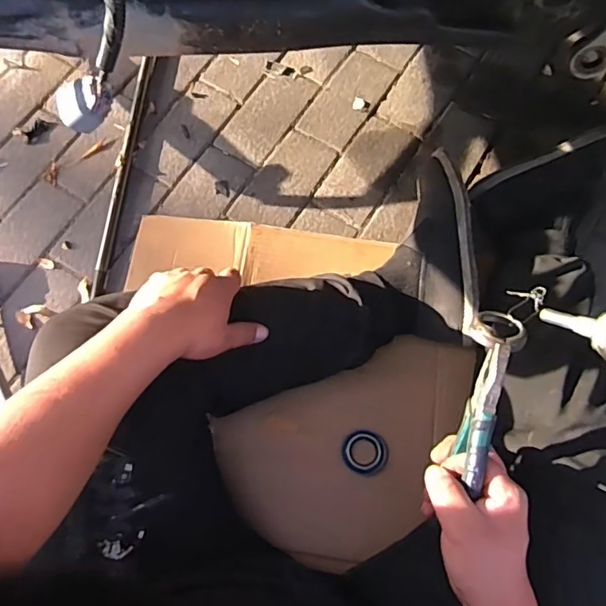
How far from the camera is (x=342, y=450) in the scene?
2.316 feet

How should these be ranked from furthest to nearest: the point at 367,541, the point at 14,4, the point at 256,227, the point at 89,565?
the point at 256,227, the point at 367,541, the point at 89,565, the point at 14,4

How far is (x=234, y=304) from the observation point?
0.606 m

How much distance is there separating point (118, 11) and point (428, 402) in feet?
1.965

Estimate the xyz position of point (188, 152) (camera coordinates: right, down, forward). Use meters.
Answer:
(-0.191, -0.250, 0.881)

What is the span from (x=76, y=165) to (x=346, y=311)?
52.9 cm

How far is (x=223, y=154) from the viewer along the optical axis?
881 mm

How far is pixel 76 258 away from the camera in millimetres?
823

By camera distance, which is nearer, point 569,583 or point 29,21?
point 29,21

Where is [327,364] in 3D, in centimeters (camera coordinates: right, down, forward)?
(3.2, 8.1, 70.1)

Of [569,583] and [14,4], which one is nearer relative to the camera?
[14,4]

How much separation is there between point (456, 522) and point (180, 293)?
34.3 centimetres

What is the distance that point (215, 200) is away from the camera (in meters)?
0.848

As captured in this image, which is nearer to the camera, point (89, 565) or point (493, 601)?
point (493, 601)

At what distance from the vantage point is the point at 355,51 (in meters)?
0.931

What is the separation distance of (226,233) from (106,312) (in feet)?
0.937

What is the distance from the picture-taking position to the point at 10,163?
87.9cm

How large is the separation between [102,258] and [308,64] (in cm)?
48.6

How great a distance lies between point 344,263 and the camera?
785mm

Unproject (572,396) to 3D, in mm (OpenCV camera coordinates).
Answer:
(296, 103, 583)

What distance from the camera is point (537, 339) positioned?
0.624 m

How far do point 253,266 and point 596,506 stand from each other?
52.0 centimetres

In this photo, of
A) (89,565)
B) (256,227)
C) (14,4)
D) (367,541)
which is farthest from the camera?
(256,227)
